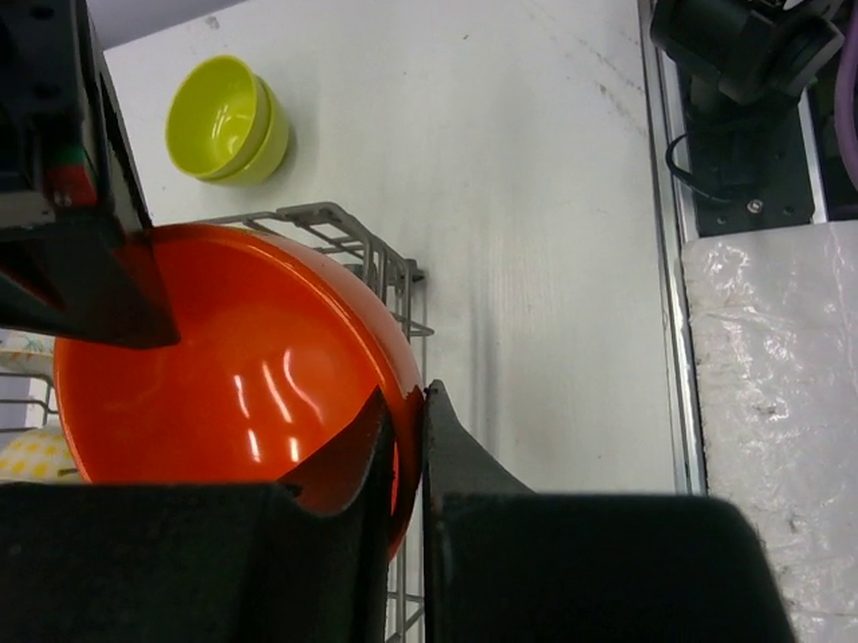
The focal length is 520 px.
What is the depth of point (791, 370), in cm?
33.9
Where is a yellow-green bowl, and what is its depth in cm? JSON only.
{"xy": [219, 121], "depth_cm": 51.7}
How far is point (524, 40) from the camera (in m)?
0.450
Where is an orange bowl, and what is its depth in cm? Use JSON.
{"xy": [284, 351], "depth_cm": 17.5}
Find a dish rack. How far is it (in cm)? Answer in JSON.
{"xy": [311, 221], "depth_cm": 32.7}
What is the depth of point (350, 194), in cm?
49.1
